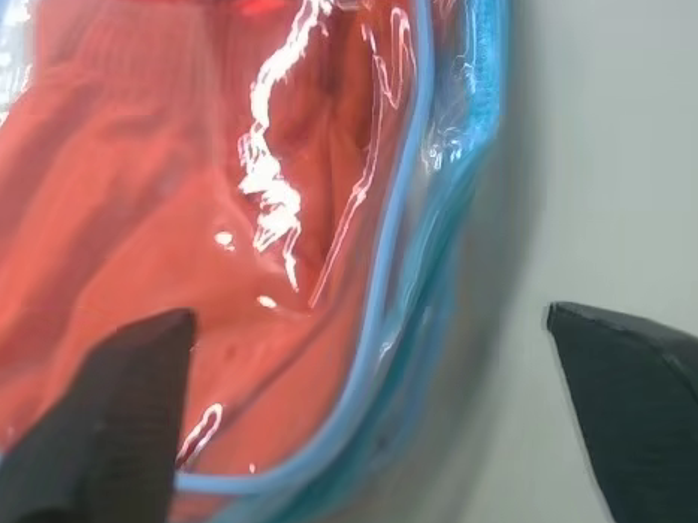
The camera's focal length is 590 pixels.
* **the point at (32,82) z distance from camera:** 19.8 cm
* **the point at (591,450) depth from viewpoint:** 8.8 cm
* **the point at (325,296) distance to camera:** 12.0 cm
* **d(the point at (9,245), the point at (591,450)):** 16.6 cm
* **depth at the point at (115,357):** 7.1 cm
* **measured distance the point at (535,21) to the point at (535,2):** 0.6 cm
